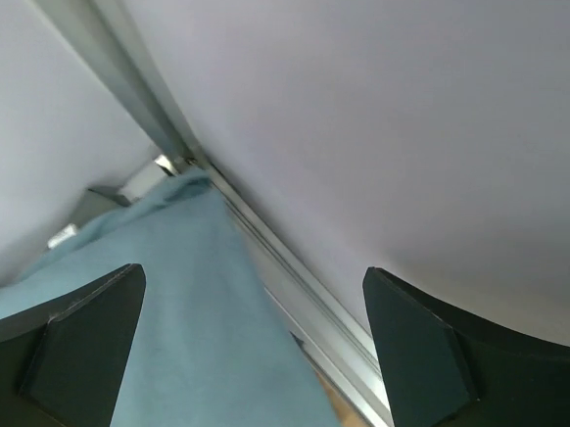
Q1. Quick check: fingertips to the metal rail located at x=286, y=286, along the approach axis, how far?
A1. approx. 7.8 cm

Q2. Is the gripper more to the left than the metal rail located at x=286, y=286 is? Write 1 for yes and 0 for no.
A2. 1

